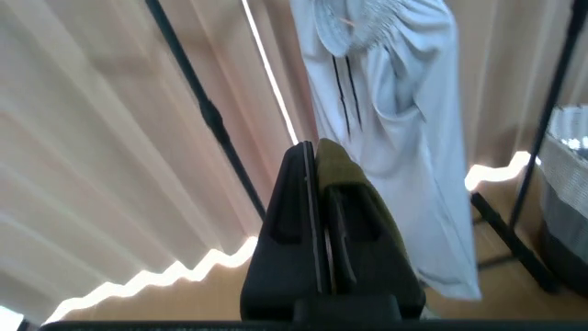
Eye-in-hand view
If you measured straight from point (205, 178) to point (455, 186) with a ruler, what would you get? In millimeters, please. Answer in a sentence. The estimated distance from point (455, 186) to point (205, 178) is 755 millimetres.
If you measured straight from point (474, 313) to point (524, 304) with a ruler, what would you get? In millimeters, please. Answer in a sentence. The estimated distance from point (524, 304) to point (474, 313) is 151 millimetres.
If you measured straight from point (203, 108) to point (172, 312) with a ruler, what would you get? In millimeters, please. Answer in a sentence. The estimated distance from point (172, 312) to point (203, 108) is 1077 millimetres.
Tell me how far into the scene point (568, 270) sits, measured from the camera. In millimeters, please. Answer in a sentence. Point (568, 270) appears at a camera distance of 873 millimetres.
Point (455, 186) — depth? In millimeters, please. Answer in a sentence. Point (455, 186) is at a depth of 457 millimetres.
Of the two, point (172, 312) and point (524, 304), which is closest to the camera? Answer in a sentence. Between point (524, 304) and point (172, 312), the nearer to the camera turns out to be point (524, 304).
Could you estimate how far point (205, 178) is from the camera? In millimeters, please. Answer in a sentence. Relative to the camera, point (205, 178) sits at a depth of 991 millimetres.
